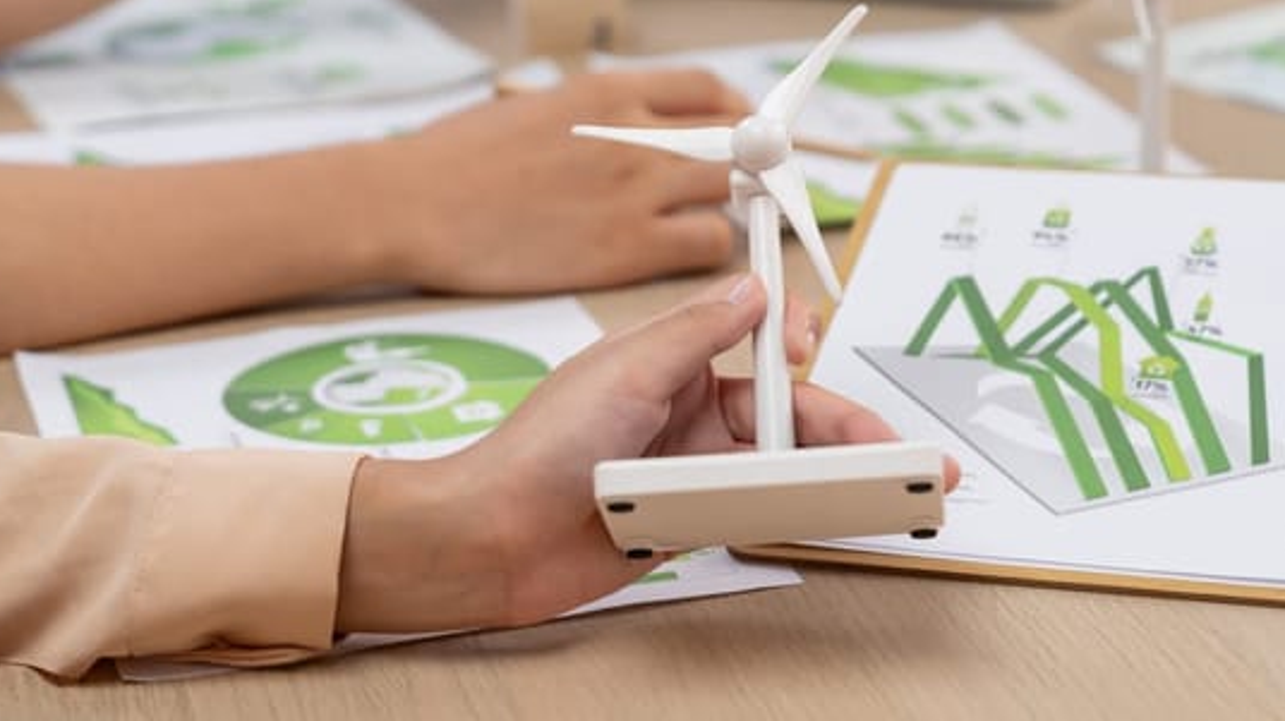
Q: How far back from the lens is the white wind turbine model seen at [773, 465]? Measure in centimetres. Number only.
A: 102
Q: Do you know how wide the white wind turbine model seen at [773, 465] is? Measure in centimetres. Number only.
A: 10
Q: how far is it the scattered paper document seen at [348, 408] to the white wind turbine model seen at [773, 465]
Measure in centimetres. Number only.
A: 26
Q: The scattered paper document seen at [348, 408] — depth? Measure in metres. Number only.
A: 1.23
